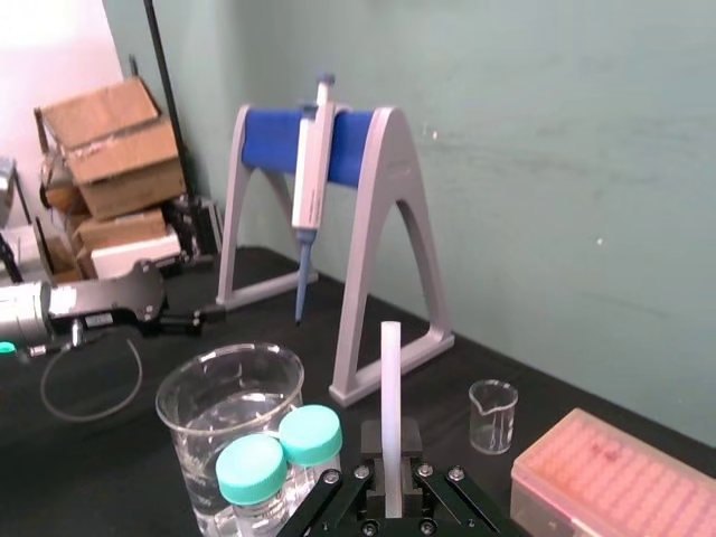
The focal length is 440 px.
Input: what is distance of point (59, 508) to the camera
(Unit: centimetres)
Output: Approximately 34.7 centimetres.
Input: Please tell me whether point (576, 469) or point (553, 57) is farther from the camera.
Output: The more distant is point (553, 57).
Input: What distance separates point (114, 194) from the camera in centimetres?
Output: Around 166.0 centimetres.
